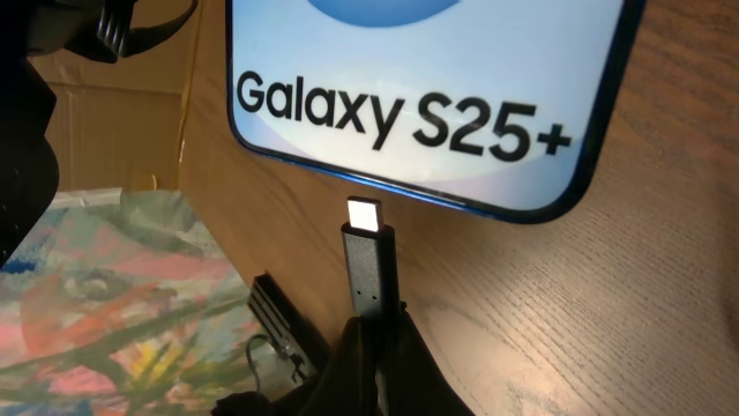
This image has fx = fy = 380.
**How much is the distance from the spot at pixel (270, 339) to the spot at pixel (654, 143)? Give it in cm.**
My estimate is 49.3 cm.

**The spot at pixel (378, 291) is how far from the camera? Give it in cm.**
The spot at pixel (378, 291) sits about 8.9 cm away.

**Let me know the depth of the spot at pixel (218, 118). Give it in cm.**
Around 62.6 cm.

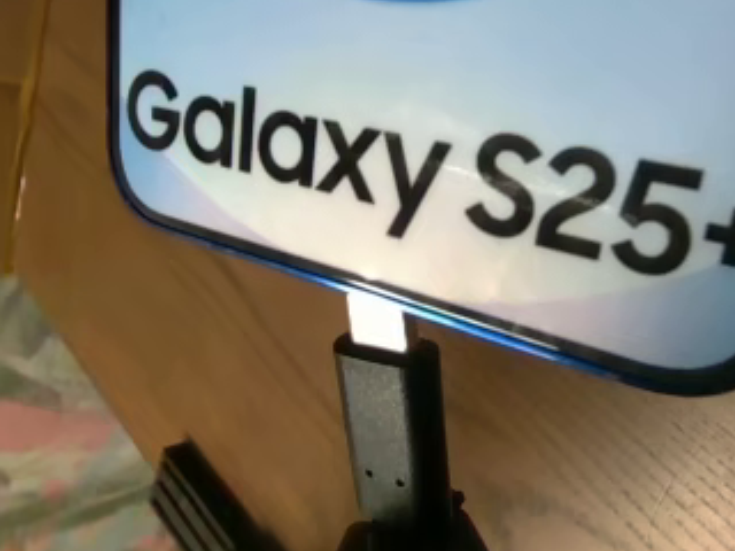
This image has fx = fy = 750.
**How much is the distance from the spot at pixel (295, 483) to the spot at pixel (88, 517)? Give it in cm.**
My estimate is 78.8 cm.

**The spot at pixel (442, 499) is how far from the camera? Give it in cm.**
The spot at pixel (442, 499) sits about 8.9 cm away.

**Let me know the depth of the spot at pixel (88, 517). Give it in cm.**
Around 113.5 cm.

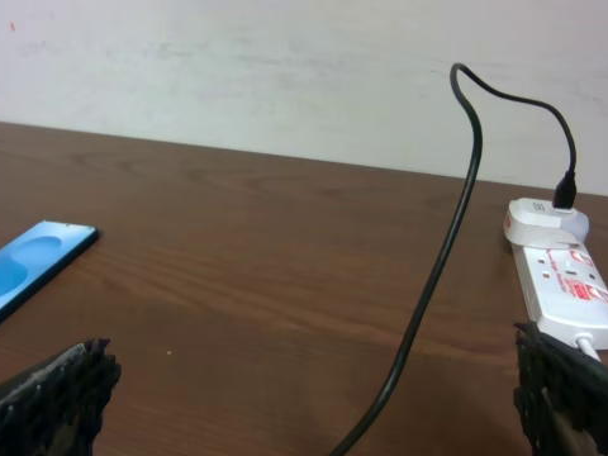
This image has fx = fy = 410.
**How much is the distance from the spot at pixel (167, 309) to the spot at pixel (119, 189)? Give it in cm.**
My estimate is 25.6 cm.

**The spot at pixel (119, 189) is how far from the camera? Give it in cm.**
The spot at pixel (119, 189) sits about 53.6 cm away.

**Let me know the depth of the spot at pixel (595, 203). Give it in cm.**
Around 52.5 cm.

